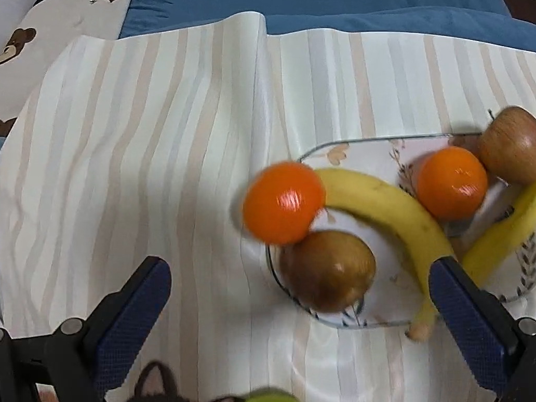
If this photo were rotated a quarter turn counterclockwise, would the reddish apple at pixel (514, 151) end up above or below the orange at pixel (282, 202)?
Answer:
above
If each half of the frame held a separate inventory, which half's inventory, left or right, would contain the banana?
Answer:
right
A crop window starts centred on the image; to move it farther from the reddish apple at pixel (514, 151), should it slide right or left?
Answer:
left
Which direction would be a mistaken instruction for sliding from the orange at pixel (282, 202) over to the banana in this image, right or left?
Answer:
left
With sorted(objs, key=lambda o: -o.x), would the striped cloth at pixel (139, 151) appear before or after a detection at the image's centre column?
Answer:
after
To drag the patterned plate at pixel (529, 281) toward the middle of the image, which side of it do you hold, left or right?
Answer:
left
